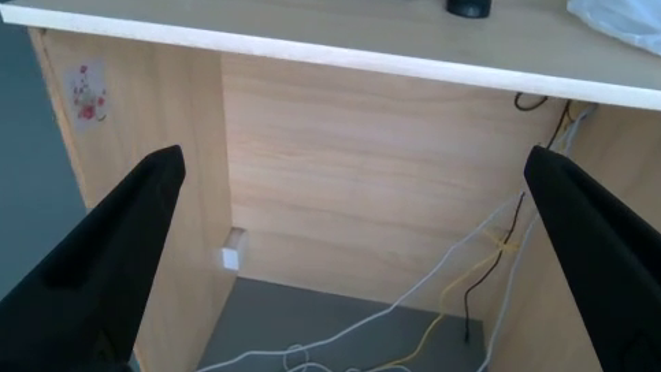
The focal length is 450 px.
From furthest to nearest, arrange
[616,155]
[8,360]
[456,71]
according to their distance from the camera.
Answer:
[616,155]
[456,71]
[8,360]

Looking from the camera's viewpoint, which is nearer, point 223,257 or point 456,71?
point 456,71

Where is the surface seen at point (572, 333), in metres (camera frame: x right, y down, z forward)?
(0.424, 0.259, 0.787)

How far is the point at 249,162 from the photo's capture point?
103.2 cm

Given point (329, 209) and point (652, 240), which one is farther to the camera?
point (329, 209)

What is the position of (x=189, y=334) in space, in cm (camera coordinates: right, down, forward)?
(-33.7, 35.4, 105.1)

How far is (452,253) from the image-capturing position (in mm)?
1119

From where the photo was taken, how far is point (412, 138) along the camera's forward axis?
0.936m

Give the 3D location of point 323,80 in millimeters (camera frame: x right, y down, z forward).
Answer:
(-16, -210, 880)

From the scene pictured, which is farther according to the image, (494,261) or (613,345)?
(494,261)

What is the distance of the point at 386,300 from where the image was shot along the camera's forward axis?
126.6cm

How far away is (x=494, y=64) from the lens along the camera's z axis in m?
0.381

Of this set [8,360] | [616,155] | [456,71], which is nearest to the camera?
[8,360]

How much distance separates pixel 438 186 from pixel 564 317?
354mm

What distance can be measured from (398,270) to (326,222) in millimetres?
241

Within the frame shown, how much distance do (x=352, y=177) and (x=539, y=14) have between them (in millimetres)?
562

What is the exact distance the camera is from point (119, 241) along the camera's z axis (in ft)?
0.296

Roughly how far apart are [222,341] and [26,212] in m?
0.978

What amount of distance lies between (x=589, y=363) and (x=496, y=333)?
0.406 meters

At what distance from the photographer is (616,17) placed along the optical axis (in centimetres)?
46.0

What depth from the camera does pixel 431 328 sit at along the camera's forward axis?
120.4 cm

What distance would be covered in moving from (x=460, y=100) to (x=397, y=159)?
18.6 centimetres

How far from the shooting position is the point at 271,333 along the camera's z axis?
1183 mm
